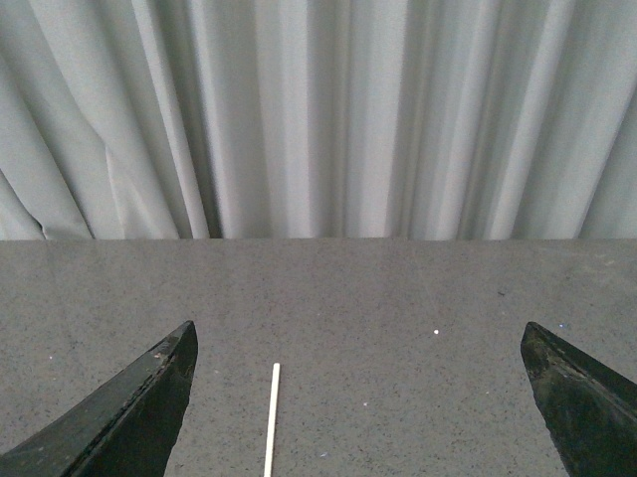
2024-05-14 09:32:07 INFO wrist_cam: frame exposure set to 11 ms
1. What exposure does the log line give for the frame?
11 ms
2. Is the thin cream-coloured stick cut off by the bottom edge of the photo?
Yes, it is.
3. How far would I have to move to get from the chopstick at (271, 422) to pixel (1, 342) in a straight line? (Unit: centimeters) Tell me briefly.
Looks like 36.2 centimeters.
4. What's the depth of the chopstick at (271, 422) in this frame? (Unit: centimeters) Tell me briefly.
Depth: 38.6 centimeters.
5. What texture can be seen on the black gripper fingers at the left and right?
They are covered in fine ridges or lines.
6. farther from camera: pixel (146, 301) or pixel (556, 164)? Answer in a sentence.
Pixel (556, 164) sits farther back.
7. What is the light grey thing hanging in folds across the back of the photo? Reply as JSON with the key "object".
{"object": "curtain"}
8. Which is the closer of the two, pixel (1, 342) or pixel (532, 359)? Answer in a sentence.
Pixel (532, 359) is closer to the camera.
